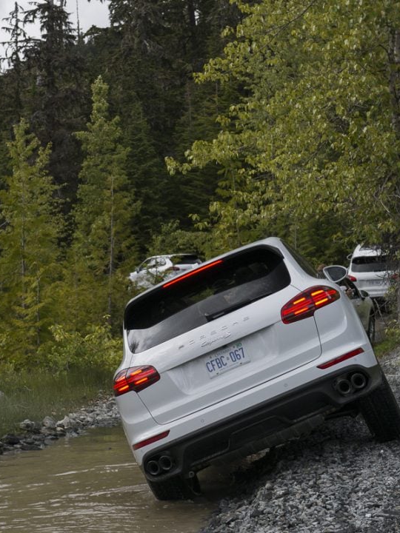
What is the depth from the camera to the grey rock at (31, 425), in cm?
1300.0
